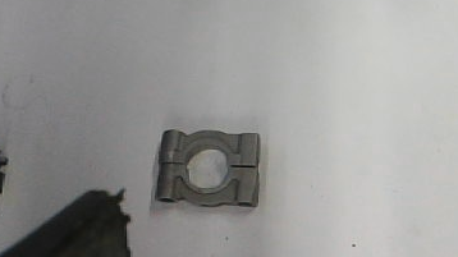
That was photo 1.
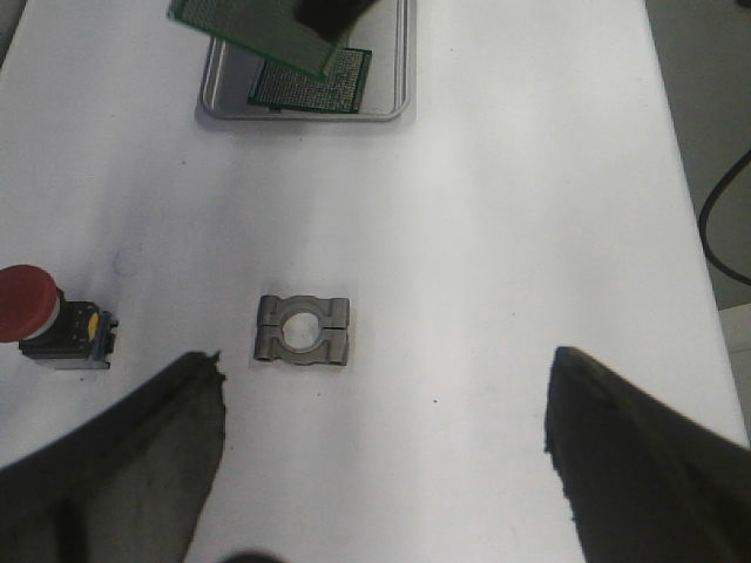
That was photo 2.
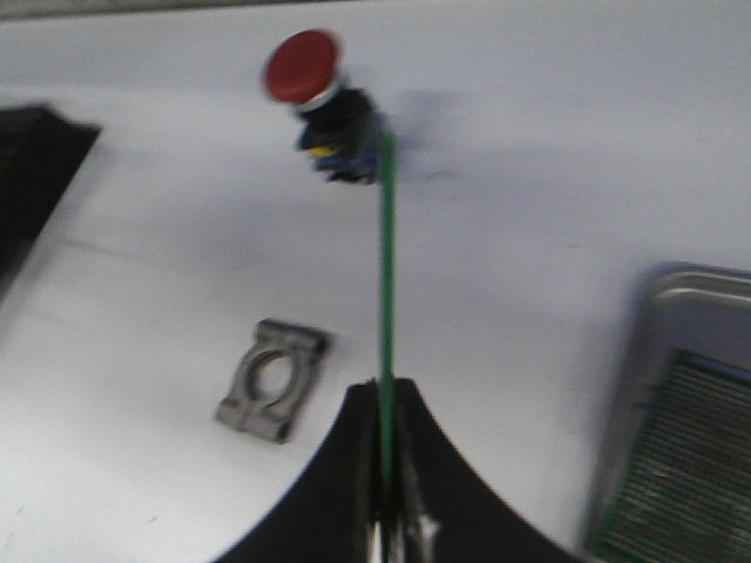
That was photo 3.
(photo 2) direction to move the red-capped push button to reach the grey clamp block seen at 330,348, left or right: right
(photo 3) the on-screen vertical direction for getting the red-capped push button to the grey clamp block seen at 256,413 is down
